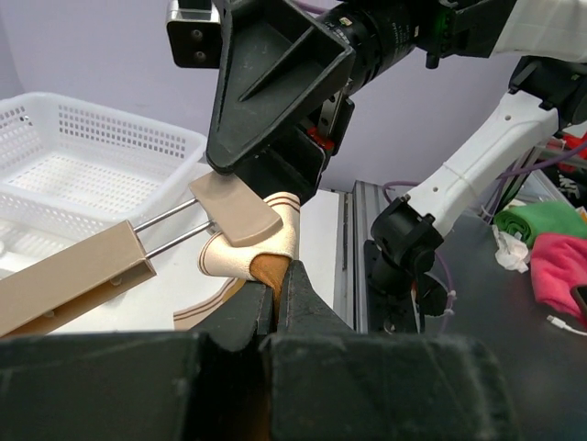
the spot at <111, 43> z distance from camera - 67 centimetres
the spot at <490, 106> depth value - 66 centimetres
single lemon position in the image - not visible
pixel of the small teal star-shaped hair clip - no small teal star-shaped hair clip in this image
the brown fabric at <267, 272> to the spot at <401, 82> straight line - 64 centimetres
